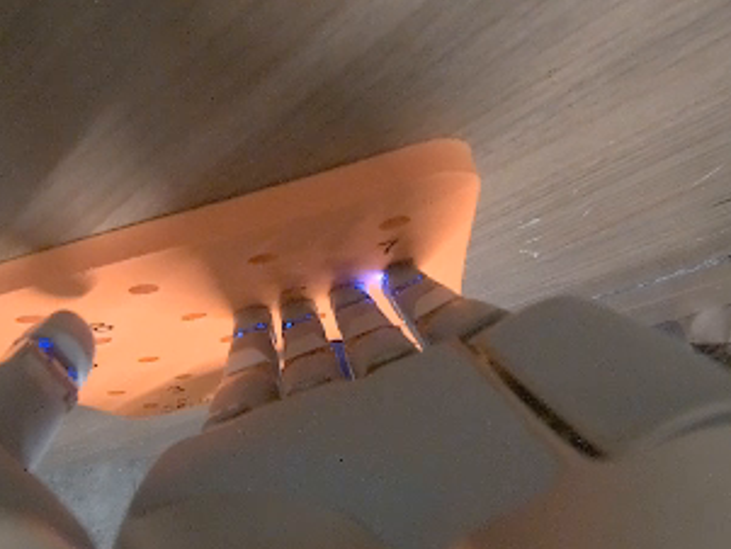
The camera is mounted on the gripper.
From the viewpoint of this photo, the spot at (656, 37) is 79 millimetres away.
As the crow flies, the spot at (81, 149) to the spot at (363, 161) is 43 millimetres.
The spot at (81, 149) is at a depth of 71 millimetres.
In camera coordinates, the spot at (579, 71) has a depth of 82 millimetres.
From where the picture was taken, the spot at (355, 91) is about 74 millimetres away.
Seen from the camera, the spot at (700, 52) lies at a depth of 85 millimetres.
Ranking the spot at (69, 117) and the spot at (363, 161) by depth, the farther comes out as the spot at (363, 161).
